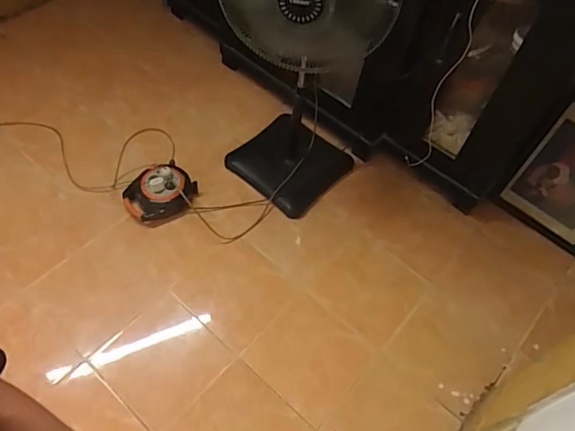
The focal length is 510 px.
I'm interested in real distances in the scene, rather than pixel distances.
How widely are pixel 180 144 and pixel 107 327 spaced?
0.712 metres

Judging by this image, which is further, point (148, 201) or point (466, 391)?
point (148, 201)

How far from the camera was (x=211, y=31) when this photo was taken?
2143 mm

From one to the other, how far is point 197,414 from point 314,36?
1.108 meters

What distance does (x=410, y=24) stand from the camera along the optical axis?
1.467 m

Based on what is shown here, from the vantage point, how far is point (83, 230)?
66.44 inches

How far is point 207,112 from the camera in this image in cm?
192.6

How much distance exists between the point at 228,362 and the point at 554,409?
2.705ft

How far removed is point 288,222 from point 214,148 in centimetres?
41.5

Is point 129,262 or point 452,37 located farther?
point 129,262

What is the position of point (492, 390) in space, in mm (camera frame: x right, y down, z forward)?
(571, 489, 1461)

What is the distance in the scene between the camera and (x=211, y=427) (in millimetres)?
1370

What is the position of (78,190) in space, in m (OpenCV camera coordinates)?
(-0.716, -0.086, 1.730)

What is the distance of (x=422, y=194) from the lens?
185.4 cm

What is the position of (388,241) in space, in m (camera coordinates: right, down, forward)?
(0.338, 0.087, 1.743)

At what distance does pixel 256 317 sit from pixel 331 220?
442 mm

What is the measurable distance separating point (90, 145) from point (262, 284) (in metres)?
0.901

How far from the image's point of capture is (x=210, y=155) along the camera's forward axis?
1.873 m

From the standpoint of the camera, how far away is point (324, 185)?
1.791 m

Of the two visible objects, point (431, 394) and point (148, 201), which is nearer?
point (431, 394)

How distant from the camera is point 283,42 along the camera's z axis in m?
1.512
